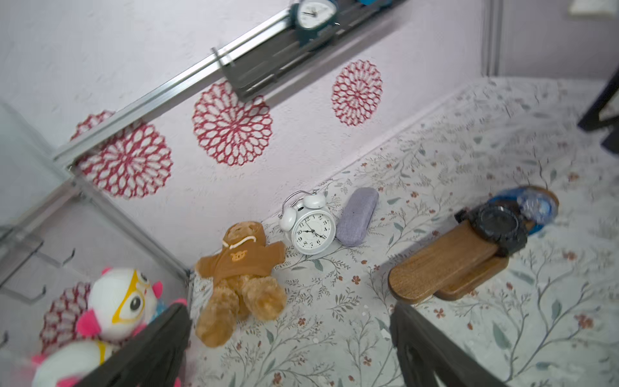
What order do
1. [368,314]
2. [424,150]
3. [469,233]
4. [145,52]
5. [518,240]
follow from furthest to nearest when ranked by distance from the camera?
[424,150] > [145,52] > [368,314] > [469,233] > [518,240]

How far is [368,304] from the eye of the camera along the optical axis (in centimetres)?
37.5

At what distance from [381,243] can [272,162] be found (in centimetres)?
36.2

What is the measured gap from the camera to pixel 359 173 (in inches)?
24.87

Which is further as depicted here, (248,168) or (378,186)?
(248,168)

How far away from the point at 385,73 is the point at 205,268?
27.00 inches

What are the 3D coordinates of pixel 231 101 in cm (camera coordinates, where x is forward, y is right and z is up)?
(54.1, -15.7, 21.0)

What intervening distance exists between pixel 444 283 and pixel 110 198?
724mm

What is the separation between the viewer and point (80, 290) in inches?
15.32

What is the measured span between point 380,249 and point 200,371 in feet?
1.373

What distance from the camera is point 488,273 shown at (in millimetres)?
304

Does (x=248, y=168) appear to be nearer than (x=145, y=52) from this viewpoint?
No

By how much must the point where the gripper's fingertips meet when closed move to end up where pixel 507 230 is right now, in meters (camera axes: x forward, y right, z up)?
(0.179, 0.270, 0.005)

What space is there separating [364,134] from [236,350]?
62.9cm

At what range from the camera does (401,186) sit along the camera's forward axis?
52.8cm

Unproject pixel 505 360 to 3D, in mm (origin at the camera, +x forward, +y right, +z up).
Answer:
(264, 257, -192)

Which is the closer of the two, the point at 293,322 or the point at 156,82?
the point at 293,322

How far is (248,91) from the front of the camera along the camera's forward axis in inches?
18.20

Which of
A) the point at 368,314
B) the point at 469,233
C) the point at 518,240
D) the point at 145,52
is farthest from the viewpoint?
the point at 145,52

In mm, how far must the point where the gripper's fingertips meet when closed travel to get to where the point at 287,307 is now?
382

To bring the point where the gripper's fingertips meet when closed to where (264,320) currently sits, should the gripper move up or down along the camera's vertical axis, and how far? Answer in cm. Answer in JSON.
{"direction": "down", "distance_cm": 14.8}

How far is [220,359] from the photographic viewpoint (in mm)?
420

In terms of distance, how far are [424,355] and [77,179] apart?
67.2 cm

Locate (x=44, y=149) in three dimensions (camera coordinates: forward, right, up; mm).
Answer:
(444, -515, 81)

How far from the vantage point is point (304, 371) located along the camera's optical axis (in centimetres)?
34.7

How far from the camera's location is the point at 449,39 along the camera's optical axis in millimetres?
638

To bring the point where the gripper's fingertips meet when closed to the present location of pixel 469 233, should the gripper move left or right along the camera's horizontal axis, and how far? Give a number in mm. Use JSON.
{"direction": "right", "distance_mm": 246}
